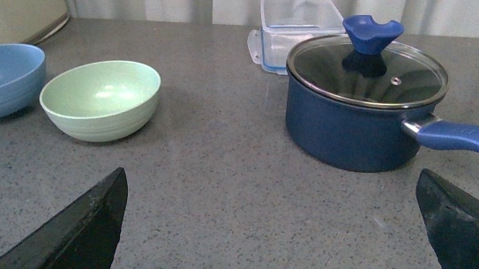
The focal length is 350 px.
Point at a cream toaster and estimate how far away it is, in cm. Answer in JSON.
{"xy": [10, 1], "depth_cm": 58.0}
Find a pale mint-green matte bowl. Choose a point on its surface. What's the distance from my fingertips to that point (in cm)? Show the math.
Where the fingertips would meet: pixel (264, 177), depth ≈ 10.0 cm
Pale mint-green matte bowl: pixel (100, 100), depth ≈ 46.3 cm
Forward = object depth - fingertip depth = 46.3 - 10.0 = 36.3 cm
Right of the fingertips ≈ -18.9 cm
Down from the fingertips ≈ -1.9 cm
Distance = sqrt(forward^2 + right^2 + down^2) = sqrt(36.3^2 + (-18.9)^2 + (-1.9)^2) = 41.0 cm
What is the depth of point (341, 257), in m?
0.285
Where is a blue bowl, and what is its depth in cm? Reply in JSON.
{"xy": [0, 77], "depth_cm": 48.4}
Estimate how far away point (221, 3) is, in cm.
74.1
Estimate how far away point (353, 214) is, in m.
0.322
